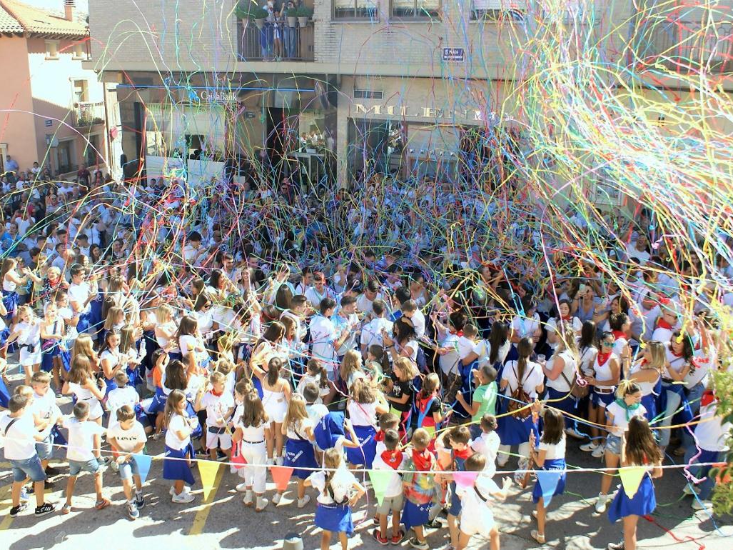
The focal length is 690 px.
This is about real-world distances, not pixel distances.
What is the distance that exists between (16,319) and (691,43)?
11.1 metres

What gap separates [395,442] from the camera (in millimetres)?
5372

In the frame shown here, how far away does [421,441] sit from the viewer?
17.5ft

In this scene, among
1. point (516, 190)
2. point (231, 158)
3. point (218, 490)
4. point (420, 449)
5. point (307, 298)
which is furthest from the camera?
point (231, 158)

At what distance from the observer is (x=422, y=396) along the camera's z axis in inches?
239

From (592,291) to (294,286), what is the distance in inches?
145

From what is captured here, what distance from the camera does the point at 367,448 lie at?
6039 millimetres

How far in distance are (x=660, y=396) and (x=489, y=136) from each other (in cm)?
596

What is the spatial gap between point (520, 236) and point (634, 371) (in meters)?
3.79

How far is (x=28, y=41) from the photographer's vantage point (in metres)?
23.4

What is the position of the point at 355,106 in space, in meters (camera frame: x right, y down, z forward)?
(-0.27, -3.91, 15.94)

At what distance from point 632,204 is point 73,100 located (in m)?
20.9

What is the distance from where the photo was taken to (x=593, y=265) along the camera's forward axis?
341 inches

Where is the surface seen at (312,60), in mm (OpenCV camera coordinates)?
(-1271, -5021, 16120)

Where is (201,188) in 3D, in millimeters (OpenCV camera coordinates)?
(-2987, -1558, 12466)

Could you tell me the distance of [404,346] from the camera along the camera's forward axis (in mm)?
6931

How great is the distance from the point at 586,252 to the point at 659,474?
3.76 meters

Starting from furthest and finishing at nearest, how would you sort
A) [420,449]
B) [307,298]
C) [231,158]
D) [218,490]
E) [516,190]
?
1. [231,158]
2. [516,190]
3. [307,298]
4. [218,490]
5. [420,449]

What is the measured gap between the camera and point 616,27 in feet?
38.6

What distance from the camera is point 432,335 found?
8.00 meters

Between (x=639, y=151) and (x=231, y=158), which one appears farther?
(x=231, y=158)

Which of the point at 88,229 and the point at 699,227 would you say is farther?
the point at 88,229

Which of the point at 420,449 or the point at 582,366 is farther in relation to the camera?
the point at 582,366
